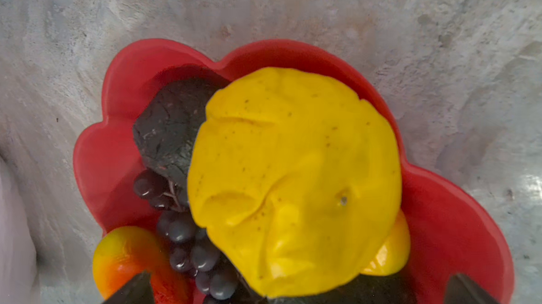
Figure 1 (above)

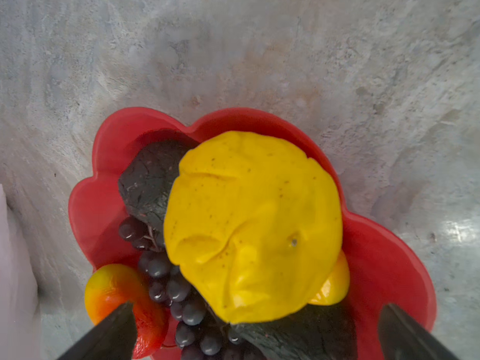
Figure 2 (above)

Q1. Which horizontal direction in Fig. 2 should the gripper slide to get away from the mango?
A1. right

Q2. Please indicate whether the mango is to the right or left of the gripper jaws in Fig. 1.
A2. left

